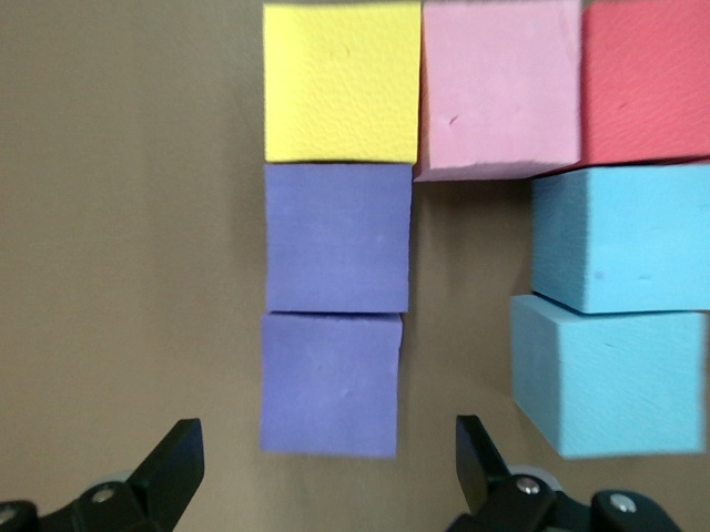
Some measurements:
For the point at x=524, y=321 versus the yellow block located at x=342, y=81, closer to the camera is the yellow block located at x=342, y=81.
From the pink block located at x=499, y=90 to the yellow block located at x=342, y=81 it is 6.2 cm.
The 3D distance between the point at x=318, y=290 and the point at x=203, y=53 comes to 14.8 cm.
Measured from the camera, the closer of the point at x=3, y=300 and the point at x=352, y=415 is the point at x=352, y=415.
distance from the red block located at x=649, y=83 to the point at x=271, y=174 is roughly 15.2 cm
